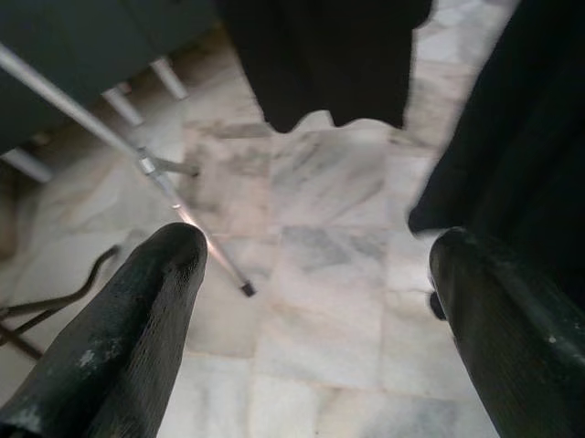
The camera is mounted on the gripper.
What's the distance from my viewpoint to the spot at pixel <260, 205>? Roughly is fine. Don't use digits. Nine hundred twenty-seven millimetres
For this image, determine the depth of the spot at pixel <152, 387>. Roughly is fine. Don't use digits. Sixty-five millimetres
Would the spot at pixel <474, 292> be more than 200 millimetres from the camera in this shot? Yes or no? No
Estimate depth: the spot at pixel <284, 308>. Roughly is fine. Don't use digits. Seven hundred ninety-eight millimetres
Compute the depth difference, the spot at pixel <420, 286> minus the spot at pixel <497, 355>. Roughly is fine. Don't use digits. Six hundred sixty-eight millimetres
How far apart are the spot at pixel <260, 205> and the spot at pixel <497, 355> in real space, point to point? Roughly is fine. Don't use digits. Eight hundred sixty-six millimetres
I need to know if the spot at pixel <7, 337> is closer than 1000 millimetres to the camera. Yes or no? Yes
